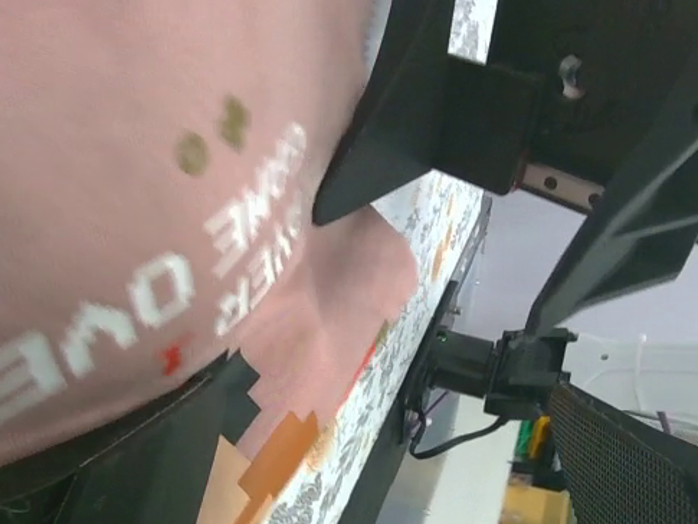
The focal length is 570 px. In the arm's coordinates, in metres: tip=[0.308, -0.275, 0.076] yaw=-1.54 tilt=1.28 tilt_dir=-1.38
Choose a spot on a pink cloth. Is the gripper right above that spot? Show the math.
Pink cloth: at (141, 127)
Spot straight below the gripper: (237, 357)
Gap right in the picture ~ -0.020 m
Gap up in the picture ~ 0.076 m
Picture right, in the arm's axes = (cos(yaw), sin(yaw)) = (cos(-1.54), sin(-1.54)) = (0.031, -1.000)
Picture up, in the arm's axes = (-sin(yaw), cos(yaw)) = (1.000, 0.031)
Move = gap right * picture right + gap up * picture up = -0.020 * (0.031, -1.000) + 0.076 * (1.000, 0.031) = (0.075, 0.022) m
Target = tip + move = (0.308, -0.275) + (0.075, 0.022) = (0.383, -0.253) m
Length of the move = sqrt(0.075**2 + 0.022**2) = 0.078 m
Lined up (within 0.02 m)? 0.078 >= 0.02, so no
